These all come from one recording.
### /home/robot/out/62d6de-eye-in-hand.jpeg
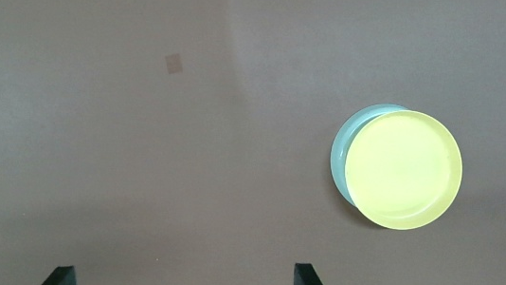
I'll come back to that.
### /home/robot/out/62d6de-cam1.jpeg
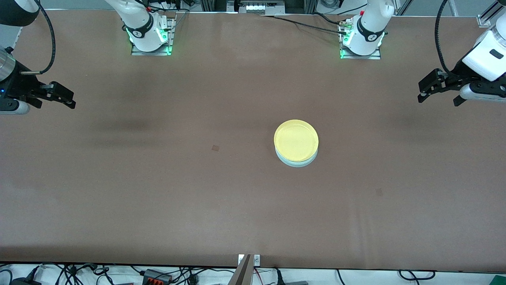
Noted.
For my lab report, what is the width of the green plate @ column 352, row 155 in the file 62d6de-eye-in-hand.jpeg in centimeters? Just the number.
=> 17.4
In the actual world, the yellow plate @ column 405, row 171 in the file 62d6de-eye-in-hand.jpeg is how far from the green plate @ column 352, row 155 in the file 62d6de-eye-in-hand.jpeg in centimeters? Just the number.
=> 9.1
